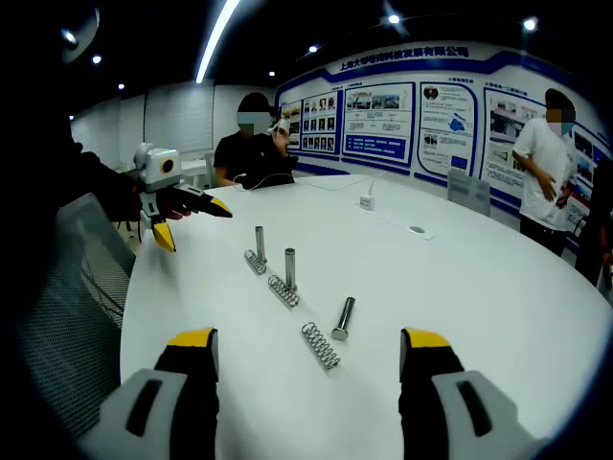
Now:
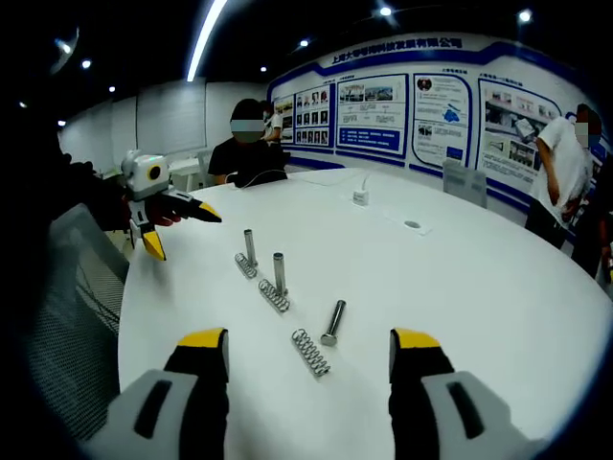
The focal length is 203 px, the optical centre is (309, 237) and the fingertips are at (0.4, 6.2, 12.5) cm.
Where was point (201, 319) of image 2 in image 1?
[207, 313]
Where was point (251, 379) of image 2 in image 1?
[257, 373]
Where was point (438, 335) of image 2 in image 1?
[444, 334]
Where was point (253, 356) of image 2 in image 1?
[260, 351]
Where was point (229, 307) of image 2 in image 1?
[237, 301]
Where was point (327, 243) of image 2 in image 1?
[334, 244]
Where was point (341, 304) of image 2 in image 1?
[350, 300]
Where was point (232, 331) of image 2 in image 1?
[231, 328]
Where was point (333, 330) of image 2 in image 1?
[344, 324]
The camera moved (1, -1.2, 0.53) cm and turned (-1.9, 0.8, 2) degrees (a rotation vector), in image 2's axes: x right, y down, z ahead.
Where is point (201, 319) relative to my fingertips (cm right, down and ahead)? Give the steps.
Same point in image 1: (207, 313)
Lens distortion: too large to triangulate
Depth ~ 19.7 cm
Right of the camera ~ -12.5 cm
Down from the camera ~ 9.5 cm
Offset = (right, down, depth) - fingertips = (-12.5, 9.5, 19.7) - (0.4, 6.2, 12.5) = (-12.9, 3.3, 7.2) cm
Between the fingers? no
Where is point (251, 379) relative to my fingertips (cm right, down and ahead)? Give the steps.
Same point in image 1: (257, 373)
Lens distortion: too large to triangulate
Depth ~ 14.2 cm
Right of the camera ~ -5.2 cm
Down from the camera ~ 12.6 cm
Offset = (right, down, depth) - fingertips = (-5.2, 12.6, 14.2) - (0.4, 6.2, 12.5) = (-5.6, 6.4, 1.7) cm
Between the fingers? no
